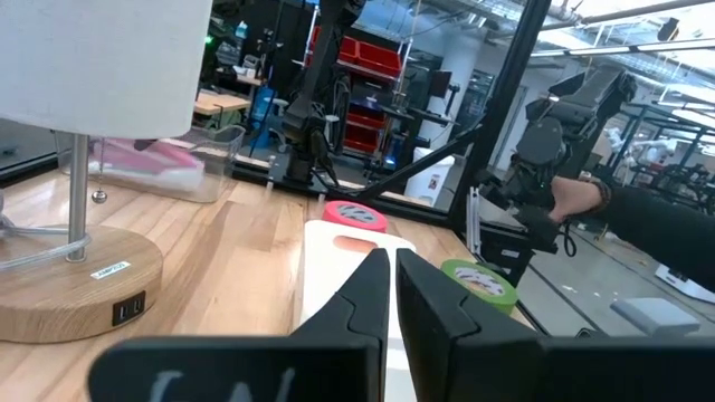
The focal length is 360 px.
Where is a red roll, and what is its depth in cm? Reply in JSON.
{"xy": [343, 212], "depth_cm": 65.4}
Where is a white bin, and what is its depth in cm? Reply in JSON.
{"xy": [426, 183], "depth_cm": 364.7}
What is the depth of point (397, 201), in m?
0.85
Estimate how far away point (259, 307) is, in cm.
39.0
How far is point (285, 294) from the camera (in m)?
0.43
